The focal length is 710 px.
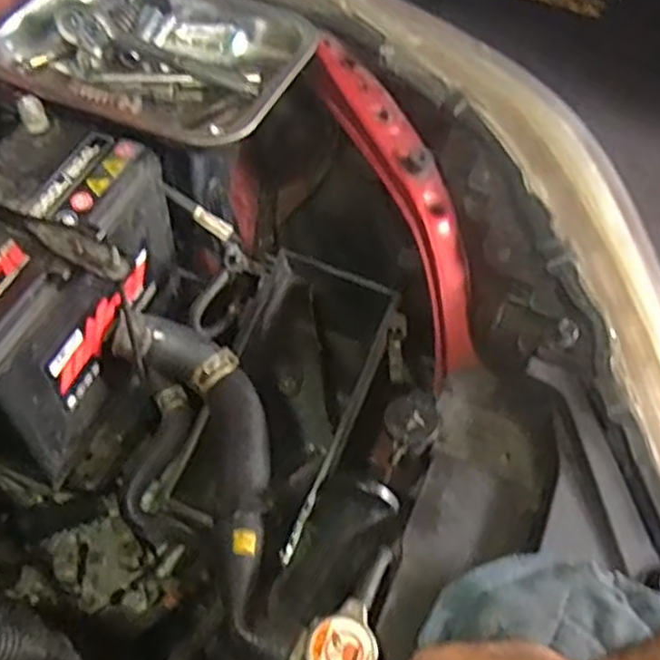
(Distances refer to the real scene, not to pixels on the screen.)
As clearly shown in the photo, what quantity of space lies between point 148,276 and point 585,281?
0.370 metres

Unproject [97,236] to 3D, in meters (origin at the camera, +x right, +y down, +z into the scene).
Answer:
(-0.169, -0.068, 0.513)

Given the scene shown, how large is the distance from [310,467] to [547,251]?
0.905ft

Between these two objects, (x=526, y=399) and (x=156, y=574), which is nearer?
(x=526, y=399)

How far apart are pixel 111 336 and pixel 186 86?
0.749ft

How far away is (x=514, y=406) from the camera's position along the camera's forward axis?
577mm

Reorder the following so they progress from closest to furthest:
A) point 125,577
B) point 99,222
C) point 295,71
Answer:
point 99,222 < point 295,71 < point 125,577

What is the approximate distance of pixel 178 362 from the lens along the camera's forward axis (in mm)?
609

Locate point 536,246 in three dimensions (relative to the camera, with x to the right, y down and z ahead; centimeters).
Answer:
(16.6, -6.7, 58.0)

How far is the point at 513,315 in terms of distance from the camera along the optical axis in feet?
1.928

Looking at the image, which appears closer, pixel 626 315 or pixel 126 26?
pixel 626 315

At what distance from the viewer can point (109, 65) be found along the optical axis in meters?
0.633

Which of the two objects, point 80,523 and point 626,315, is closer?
point 626,315

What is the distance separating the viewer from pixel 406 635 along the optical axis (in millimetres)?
457

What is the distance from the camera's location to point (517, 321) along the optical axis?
58.5cm

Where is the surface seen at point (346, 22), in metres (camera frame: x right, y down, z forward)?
(0.015, -0.286, 0.662)

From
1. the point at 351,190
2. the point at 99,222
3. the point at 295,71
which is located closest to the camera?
the point at 99,222

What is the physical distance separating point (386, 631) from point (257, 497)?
0.452 ft

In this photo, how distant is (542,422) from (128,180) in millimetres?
375

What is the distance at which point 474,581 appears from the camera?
1.509 feet

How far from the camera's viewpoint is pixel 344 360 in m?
0.754

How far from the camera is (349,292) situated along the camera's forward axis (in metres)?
0.664

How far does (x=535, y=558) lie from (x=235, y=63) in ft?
1.544
